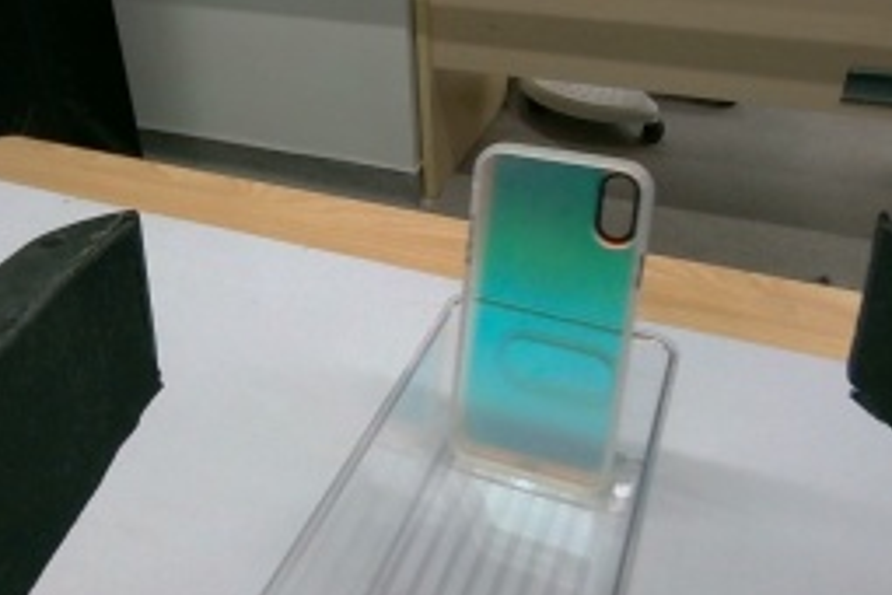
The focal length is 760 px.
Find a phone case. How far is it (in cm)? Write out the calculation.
Pixel: (561, 211)
Edge pixels: (466, 304), (629, 325)
Apparent size = sqrt((629 - 466)^2 + (325 - 304)^2) = 164 px
Actual size ≈ 7.0 cm
Depth = focal length * actual size / apparent size = 760 * 7.0 / 164 = 32.4 cm
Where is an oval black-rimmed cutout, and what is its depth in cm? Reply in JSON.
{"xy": [617, 215], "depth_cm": 30.9}
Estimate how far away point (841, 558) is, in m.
0.30
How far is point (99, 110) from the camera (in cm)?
166.7
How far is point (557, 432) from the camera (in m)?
0.33
